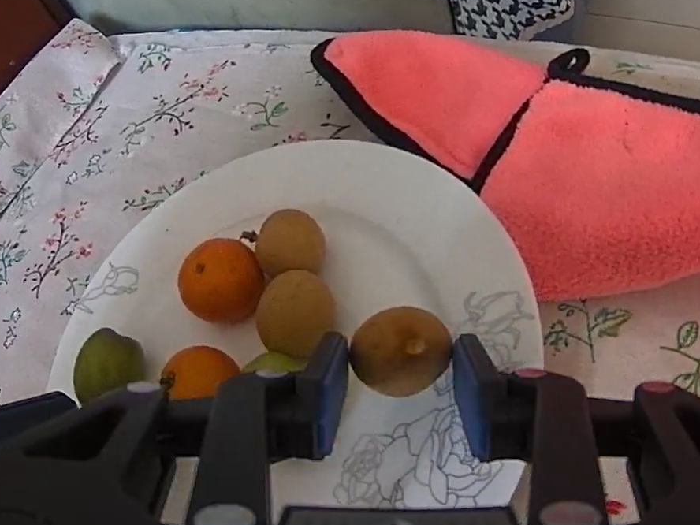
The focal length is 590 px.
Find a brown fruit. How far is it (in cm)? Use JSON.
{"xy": [402, 346], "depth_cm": 13.9}
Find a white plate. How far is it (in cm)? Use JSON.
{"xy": [411, 236], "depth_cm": 21.3}
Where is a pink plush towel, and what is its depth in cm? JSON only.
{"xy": [616, 186], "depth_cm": 17.9}
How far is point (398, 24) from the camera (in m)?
0.33
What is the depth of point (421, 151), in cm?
23.1
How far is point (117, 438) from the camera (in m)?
0.07
